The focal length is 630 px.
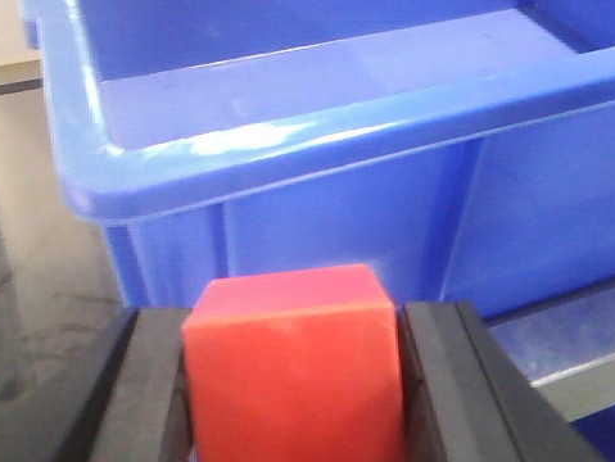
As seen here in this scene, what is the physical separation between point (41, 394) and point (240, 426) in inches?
1.20

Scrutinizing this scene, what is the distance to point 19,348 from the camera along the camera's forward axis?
13.32 inches

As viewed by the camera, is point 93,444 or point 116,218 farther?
point 116,218

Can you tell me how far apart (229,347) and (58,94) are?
15.2cm

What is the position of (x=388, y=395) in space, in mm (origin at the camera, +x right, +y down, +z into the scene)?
(13, 26, 103)

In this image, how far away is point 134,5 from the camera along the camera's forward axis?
18.73 inches

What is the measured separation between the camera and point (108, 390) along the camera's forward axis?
0.303 ft

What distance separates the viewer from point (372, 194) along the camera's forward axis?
0.246 metres

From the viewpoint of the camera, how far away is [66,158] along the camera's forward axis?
0.617ft

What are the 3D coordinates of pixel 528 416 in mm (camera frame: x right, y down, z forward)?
(28, 24, 84)

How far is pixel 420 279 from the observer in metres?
0.300

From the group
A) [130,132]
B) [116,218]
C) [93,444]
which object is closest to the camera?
[93,444]

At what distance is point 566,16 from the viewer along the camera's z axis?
0.587 meters

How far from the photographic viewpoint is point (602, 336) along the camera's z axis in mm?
342

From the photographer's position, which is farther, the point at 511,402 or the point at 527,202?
the point at 527,202

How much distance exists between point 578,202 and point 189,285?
18.6 cm

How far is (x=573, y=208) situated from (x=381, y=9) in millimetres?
326

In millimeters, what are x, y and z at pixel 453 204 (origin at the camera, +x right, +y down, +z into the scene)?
(62, -11, 268)

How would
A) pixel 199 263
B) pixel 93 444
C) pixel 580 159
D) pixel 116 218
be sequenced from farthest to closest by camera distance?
pixel 580 159, pixel 199 263, pixel 116 218, pixel 93 444

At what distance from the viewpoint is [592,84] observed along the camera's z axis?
23.3 centimetres

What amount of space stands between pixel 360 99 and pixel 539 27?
21.3 cm

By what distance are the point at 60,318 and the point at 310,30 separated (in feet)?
1.084
